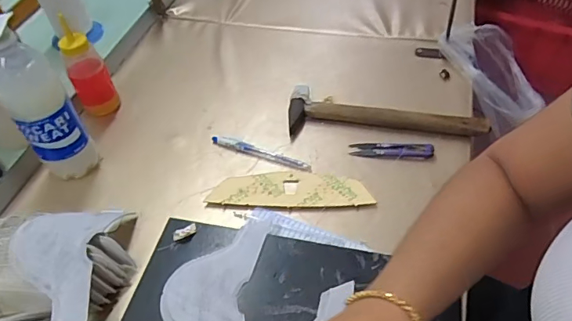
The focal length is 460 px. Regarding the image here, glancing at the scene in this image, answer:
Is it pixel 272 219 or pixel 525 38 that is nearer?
pixel 272 219

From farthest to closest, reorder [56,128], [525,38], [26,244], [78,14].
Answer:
[525,38], [78,14], [56,128], [26,244]

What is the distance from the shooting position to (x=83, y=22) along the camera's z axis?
0.708 m

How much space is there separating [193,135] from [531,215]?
41.0 cm

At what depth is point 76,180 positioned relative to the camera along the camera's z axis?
1.858 ft

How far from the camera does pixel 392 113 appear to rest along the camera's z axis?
1.918 feet

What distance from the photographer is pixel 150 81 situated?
27.37 inches

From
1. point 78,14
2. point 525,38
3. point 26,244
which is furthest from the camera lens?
point 525,38

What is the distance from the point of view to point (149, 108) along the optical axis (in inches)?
25.69

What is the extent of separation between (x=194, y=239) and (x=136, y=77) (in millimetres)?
328

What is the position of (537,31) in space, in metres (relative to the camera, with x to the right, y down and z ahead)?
(0.522, -0.268, 0.950)

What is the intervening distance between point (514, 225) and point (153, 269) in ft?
1.096

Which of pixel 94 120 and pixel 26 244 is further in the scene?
pixel 94 120

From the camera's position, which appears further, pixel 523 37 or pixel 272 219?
pixel 523 37

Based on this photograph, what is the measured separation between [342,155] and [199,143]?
0.617 ft

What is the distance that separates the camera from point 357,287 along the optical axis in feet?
1.411

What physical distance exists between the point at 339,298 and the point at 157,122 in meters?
0.351

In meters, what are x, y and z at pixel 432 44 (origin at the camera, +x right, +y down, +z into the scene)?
(0.224, -0.178, 0.698)

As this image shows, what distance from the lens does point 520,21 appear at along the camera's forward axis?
0.967 m

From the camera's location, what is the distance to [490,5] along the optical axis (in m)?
1.373

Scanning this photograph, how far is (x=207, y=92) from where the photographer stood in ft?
2.182

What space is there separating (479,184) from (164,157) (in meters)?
0.384

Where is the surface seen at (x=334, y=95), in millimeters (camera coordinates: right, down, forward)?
(67, -90, 639)
